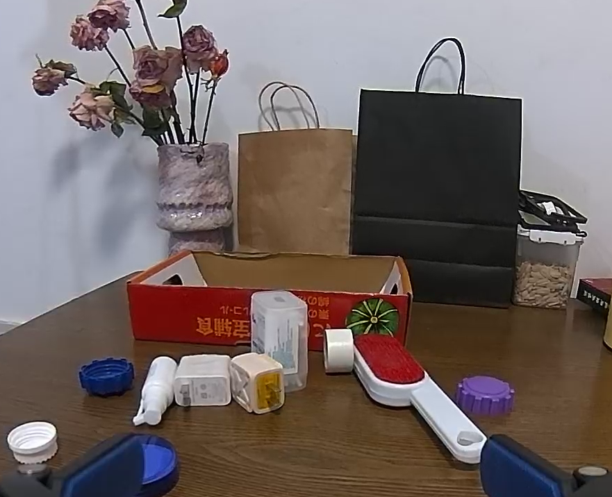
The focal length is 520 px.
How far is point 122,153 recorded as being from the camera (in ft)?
3.254

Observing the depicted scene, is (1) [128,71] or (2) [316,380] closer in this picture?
(2) [316,380]

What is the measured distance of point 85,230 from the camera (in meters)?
1.038

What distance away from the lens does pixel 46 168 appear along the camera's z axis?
3.401 feet

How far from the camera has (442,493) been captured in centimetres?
31.1

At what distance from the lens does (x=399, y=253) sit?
31.00 inches

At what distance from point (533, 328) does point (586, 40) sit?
0.532 meters

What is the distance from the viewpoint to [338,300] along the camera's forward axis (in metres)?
0.554

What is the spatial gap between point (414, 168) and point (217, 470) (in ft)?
1.848

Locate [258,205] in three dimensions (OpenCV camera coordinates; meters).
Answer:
(-0.081, -0.074, 0.886)

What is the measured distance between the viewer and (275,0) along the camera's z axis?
2.871ft

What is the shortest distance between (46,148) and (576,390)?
1085 millimetres

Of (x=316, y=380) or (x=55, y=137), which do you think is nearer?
(x=316, y=380)

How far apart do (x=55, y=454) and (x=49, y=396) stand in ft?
0.357

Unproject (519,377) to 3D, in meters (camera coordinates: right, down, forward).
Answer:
(0.227, 0.133, 0.502)

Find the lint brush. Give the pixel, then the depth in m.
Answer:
(413, 393), 0.423 m

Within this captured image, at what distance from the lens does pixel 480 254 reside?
2.486ft

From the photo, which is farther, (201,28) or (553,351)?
(201,28)
